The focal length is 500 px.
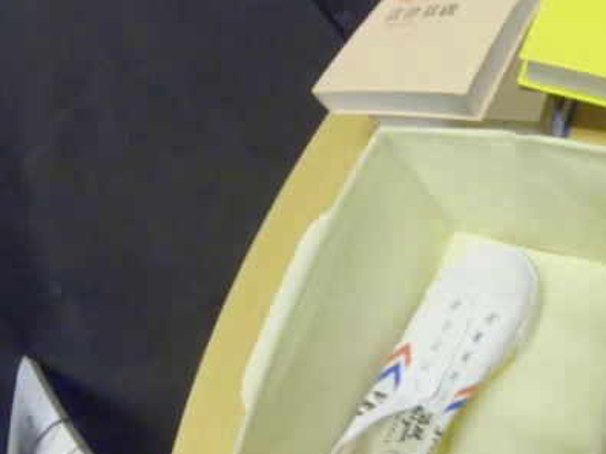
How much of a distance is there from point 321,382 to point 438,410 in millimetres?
85

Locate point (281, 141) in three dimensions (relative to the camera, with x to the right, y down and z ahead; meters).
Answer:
(-0.052, -0.188, 0.969)

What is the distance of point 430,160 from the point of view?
0.320m

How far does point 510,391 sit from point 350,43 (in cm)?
40.2

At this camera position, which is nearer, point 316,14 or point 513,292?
point 513,292

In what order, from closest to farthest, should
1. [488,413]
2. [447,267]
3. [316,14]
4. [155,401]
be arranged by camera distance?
[488,413], [447,267], [316,14], [155,401]

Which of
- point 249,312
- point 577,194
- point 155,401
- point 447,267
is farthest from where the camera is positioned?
point 155,401

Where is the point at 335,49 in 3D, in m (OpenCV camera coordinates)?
(0.029, -0.384, 0.900)

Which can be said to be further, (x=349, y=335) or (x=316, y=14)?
(x=316, y=14)

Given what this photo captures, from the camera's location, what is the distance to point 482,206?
1.117ft

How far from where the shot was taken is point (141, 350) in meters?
0.991

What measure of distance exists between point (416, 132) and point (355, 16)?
64.1 cm

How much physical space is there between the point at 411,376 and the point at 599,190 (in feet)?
0.651

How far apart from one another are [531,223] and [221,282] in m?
0.809

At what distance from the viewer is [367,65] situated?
0.437 meters

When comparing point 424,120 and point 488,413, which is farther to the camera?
point 424,120

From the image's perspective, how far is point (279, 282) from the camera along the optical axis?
0.514 m

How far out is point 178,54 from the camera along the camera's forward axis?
2.615ft

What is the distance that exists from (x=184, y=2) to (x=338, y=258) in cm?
68.1

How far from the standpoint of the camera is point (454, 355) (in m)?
0.326

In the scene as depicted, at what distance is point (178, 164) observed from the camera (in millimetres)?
902

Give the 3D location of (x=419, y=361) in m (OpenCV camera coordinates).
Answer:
(0.082, 0.111, 0.340)

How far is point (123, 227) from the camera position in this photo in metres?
0.892
